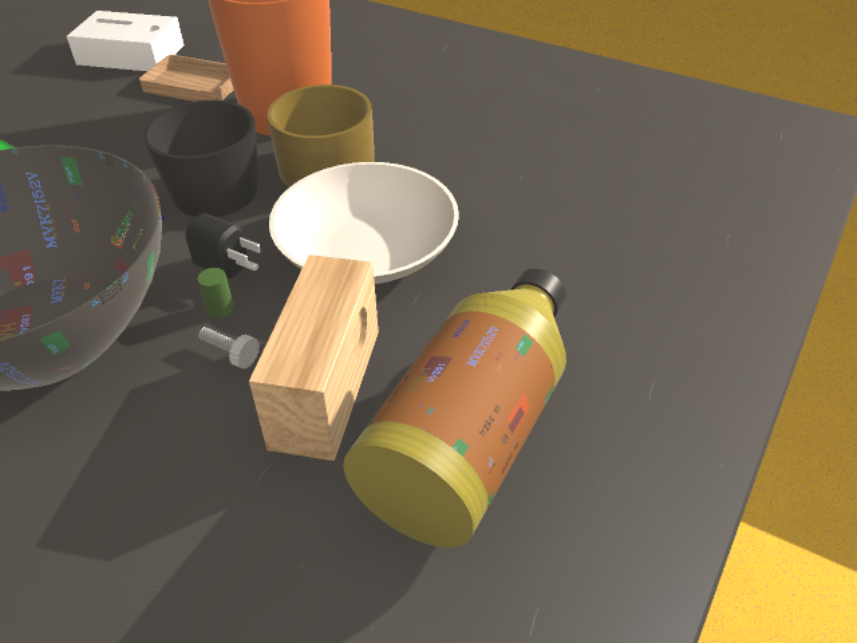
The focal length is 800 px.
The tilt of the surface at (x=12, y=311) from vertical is 90 deg.
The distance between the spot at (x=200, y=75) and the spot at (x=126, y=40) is 0.07 meters.
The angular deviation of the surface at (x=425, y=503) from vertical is 0 deg.
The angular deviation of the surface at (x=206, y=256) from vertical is 0 deg.
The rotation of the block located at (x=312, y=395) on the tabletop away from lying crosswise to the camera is 79 deg.
